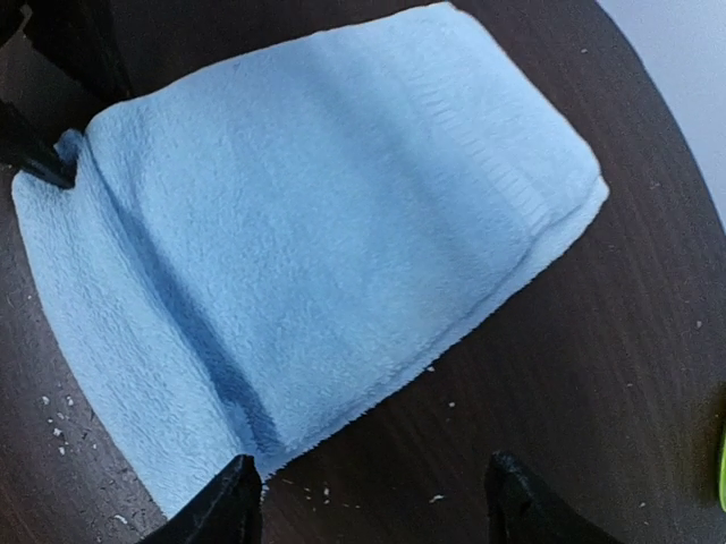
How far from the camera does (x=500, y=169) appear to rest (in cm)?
18.9

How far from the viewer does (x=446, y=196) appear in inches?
7.08

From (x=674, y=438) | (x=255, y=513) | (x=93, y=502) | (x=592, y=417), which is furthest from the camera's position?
(x=674, y=438)

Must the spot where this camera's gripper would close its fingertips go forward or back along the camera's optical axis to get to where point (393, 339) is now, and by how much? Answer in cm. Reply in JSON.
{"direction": "forward", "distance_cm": 6.8}

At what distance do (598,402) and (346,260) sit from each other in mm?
185

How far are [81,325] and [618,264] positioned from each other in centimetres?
31.3

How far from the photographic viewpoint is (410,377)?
17.0 cm

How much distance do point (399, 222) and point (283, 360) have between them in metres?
0.079

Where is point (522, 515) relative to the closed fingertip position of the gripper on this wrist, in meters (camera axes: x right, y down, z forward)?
(0.032, -0.001, -0.025)

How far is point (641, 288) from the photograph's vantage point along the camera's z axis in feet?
0.785

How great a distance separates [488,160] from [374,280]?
3.53 inches

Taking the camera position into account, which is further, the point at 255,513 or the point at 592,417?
the point at 592,417

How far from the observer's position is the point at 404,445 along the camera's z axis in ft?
0.544

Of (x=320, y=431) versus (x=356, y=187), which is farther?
(x=356, y=187)

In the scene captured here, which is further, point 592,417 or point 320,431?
point 592,417

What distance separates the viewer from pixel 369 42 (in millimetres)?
193

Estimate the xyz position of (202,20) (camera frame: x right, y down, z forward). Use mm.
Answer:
(-97, -146, 178)

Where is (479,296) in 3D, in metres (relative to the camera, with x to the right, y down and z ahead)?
(0.052, 0.013, 0.177)

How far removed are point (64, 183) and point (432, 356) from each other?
18.2 cm

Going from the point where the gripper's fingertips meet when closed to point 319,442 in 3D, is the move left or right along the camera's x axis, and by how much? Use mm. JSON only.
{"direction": "left", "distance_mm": 23}

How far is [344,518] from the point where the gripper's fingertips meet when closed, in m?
0.084

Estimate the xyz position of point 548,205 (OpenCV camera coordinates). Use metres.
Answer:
(0.097, -0.035, 0.190)

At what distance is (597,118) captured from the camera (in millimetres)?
264

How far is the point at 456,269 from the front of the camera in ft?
0.570

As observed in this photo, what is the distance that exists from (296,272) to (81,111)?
0.146 meters

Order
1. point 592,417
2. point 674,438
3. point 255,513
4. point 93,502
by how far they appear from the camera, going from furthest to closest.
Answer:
1. point 674,438
2. point 592,417
3. point 93,502
4. point 255,513

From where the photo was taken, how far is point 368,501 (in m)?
0.155
